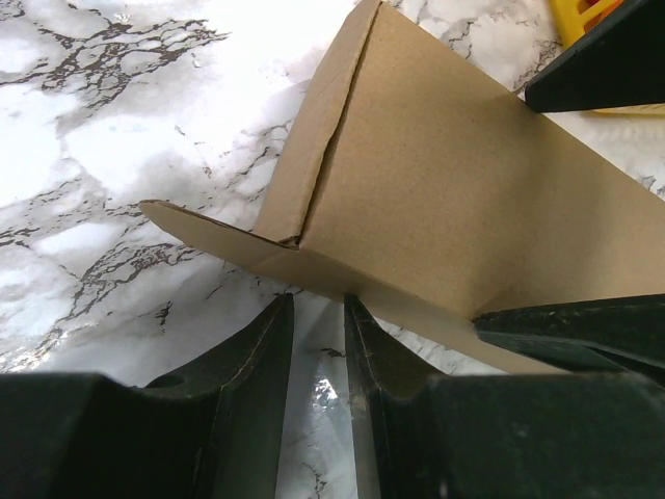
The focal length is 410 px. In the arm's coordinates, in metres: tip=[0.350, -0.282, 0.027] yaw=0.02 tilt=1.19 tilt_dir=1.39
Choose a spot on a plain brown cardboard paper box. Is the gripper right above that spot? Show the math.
Plain brown cardboard paper box: at (428, 198)
Going straight down, the gripper lands at: (317, 305)
Gap right in the picture ≈ 0.018 m
Gap up in the picture ≈ 0.029 m
Picture right, in the arm's axes = (cos(yaw), sin(yaw)) = (cos(0.02), sin(0.02)) = (1.000, 0.020)
Picture up, in the arm's axes = (-sin(yaw), cos(yaw)) = (-0.020, 1.000)
Move = gap right * picture right + gap up * picture up = 0.018 * (1.000, 0.020) + 0.029 * (-0.020, 1.000) = (0.017, 0.029) m
Goal = tip + move = (0.350, -0.282) + (0.017, 0.029) = (0.367, -0.253) m
Length of the move = sqrt(0.017^2 + 0.029^2) = 0.034 m
Lined up (within 0.02 m)? 0.034 >= 0.02, so no
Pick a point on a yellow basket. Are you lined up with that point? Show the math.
Yellow basket: at (568, 18)
Going straight down, the gripper lands at: (317, 305)
Gap right in the picture ≈ 0.169 m
Gap up in the picture ≈ 0.194 m
Picture right, in the arm's axes = (cos(yaw), sin(yaw)) = (cos(0.02), sin(0.02)) = (1.000, 0.020)
Picture up, in the arm's axes = (-sin(yaw), cos(yaw)) = (-0.020, 1.000)
Move = gap right * picture right + gap up * picture up = 0.169 * (1.000, 0.020) + 0.194 * (-0.020, 1.000) = (0.165, 0.197) m
Goal = tip + move = (0.350, -0.282) + (0.165, 0.197) = (0.515, -0.085) m
Length of the move = sqrt(0.165^2 + 0.197^2) = 0.257 m
Lined up (within 0.02 m)? 0.257 >= 0.02, so no
